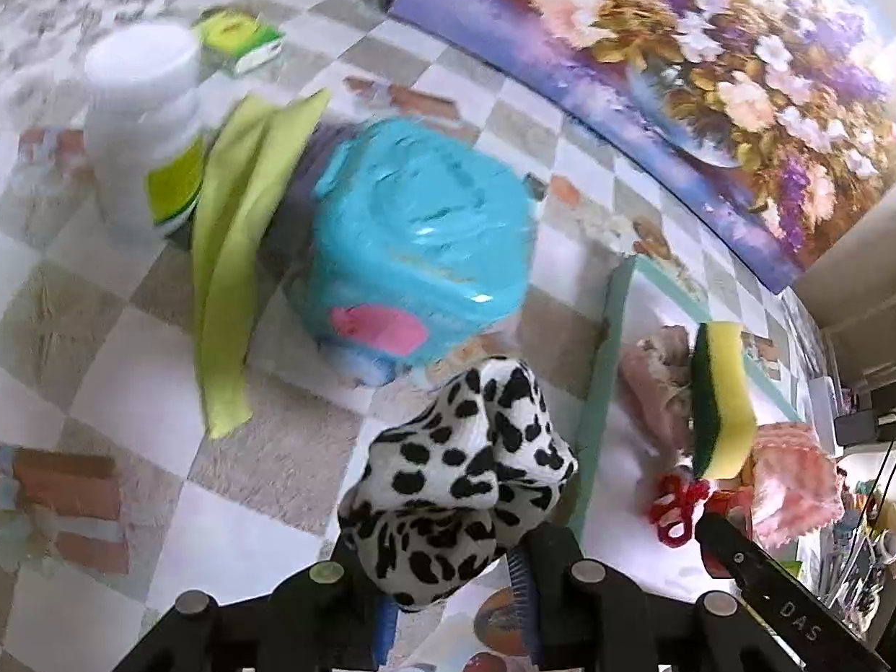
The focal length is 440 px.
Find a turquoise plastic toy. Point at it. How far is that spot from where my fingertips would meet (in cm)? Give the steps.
Where the fingertips would meet: at (450, 491), depth ~ 13.1 cm
Turquoise plastic toy: at (417, 240), depth ~ 14.3 cm
Ahead = object depth - fingertip depth = 14.3 - 13.1 = 1.2 cm
Right of the fingertips ~ -1.1 cm
Down from the fingertips ~ -8.0 cm
Total distance = sqrt(ahead**2 + right**2 + down**2) = sqrt(1.2**2 + (-1.1)**2 + (-8.0)**2) = 8.2 cm
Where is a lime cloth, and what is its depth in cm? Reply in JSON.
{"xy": [235, 227], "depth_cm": 16.3}
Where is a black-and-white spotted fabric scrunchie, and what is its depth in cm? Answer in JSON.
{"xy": [459, 471], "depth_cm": 7.9}
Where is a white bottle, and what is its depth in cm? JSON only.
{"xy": [141, 125], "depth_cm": 11.8}
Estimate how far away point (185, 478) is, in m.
0.162
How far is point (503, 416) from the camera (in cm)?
8.7
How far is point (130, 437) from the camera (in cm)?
15.5
